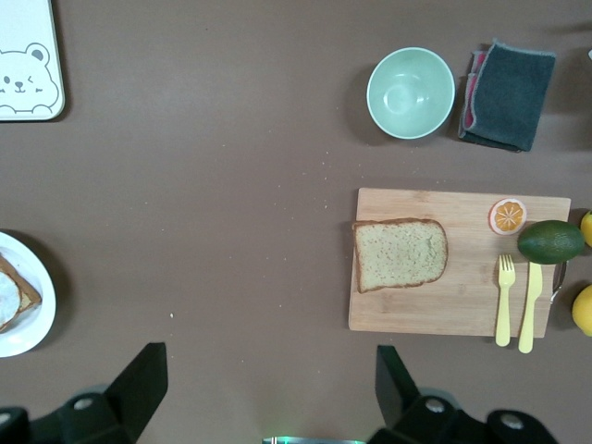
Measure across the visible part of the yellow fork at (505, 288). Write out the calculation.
Physical size ≈ 15.6 cm
Endpoints: (503, 346), (507, 254)
Size in the image = √((507 - 503)² + (346 - 254)²) = 92 px
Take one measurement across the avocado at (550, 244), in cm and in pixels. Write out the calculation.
Physical size ≈ 6.3 cm
Endpoints: (550, 220), (550, 264)
Size in the image = 264 - 220 = 44 px
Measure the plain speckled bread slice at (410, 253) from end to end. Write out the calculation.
Physical size ≈ 14.0 cm
Endpoints: (356, 257), (447, 251)
Size in the image = √((447 - 356)² + (257 - 251)²) = 91 px
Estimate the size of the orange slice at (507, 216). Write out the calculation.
Physical size ≈ 5.6 cm
Endpoints: (489, 216), (525, 216)
Size in the image = 525 - 489 = 36 px
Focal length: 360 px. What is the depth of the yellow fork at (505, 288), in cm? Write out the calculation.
Depth = focal length × physical size / size in the image = 360 × 15.6 / 92 = 61.0 cm
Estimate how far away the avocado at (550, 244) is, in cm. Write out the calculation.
Depth = focal length × physical size / size in the image = 360 × 6.3 / 44 = 51.5 cm
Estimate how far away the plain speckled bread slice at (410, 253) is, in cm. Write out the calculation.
Depth = focal length × physical size / size in the image = 360 × 14.0 / 91 = 55.4 cm
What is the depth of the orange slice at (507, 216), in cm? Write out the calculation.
Depth = focal length × physical size / size in the image = 360 × 5.6 / 36 = 56.0 cm
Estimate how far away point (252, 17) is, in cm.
51.9
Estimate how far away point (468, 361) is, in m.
0.616
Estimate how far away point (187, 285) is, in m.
0.600
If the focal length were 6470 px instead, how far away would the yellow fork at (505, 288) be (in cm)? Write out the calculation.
Depth = focal length × physical size / size in the image = 6470 × 15.6 / 92 = 1097.1 cm
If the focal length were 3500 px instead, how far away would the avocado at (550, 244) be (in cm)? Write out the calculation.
Depth = focal length × physical size / size in the image = 3500 × 6.3 / 44 = 501.1 cm
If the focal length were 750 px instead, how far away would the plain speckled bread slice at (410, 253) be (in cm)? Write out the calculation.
Depth = focal length × physical size / size in the image = 750 × 14.0 / 91 = 115.4 cm
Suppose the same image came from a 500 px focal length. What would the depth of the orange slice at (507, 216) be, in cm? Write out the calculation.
Depth = focal length × physical size / size in the image = 500 × 5.6 / 36 = 77.8 cm
